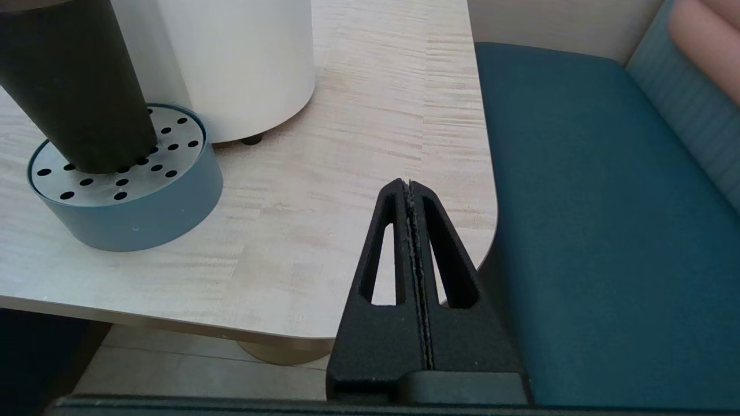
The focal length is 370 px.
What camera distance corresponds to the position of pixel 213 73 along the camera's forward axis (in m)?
0.293

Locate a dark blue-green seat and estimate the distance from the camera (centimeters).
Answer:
[589, 219], 69.2 centimeters

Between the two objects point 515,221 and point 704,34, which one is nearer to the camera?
point 515,221

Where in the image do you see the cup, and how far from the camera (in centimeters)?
[69,86], 21.0 centimeters

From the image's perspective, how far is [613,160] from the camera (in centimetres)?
80.7

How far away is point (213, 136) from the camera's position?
33.2 centimetres

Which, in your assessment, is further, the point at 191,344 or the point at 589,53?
the point at 589,53

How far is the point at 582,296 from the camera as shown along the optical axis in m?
0.580

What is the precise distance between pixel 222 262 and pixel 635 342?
1.896ft

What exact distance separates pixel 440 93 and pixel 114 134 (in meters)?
0.317

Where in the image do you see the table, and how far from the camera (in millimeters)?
(358,115), 394 millimeters

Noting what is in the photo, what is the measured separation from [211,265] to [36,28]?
0.161m

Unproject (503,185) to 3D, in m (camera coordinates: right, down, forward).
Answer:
(0.270, -0.049, 0.751)

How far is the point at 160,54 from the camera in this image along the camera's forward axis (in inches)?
10.88

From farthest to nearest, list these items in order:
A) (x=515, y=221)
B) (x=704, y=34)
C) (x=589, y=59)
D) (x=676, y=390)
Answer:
1. (x=589, y=59)
2. (x=704, y=34)
3. (x=515, y=221)
4. (x=676, y=390)

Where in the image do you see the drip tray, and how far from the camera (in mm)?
(133,214), 249 mm

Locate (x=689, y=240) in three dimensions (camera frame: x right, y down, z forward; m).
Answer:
(0.580, 0.056, 0.666)

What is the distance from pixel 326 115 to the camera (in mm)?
394

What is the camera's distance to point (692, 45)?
35.66 inches

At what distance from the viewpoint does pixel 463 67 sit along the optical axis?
46.4 cm

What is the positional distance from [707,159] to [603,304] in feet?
1.859
